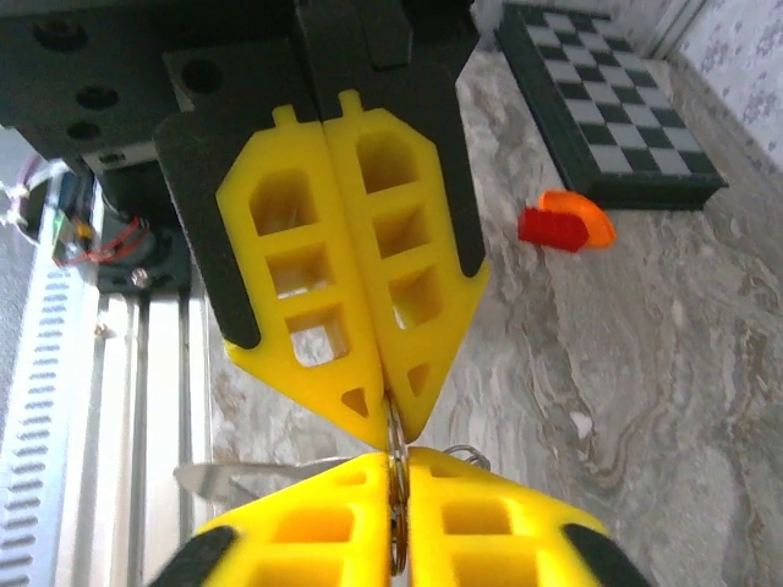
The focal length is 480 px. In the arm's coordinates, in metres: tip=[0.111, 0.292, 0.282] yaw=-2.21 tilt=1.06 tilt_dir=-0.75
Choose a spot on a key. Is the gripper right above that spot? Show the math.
Key: pixel (245, 475)
Where the gripper would land: (321, 581)
Gap right in the picture ~ -0.058 m
Gap up in the picture ~ 0.064 m
Picture right, in the arm's axes = (cos(yaw), sin(yaw)) = (cos(-2.21), sin(-2.21)) = (-0.597, -0.803)
Picture up, in the arm's axes = (-sin(yaw), cos(yaw)) = (0.803, -0.597)
Move = gap right * picture right + gap up * picture up = -0.058 * (-0.597, -0.803) + 0.064 * (0.803, -0.597) = (0.086, 0.008) m
New position = tip + move = (0.111, 0.292) + (0.086, 0.008) = (0.197, 0.300) m
Length of the move = sqrt(0.086**2 + 0.008**2) = 0.086 m
Lined up (within 0.02 m)? 0.086 >= 0.02, so no
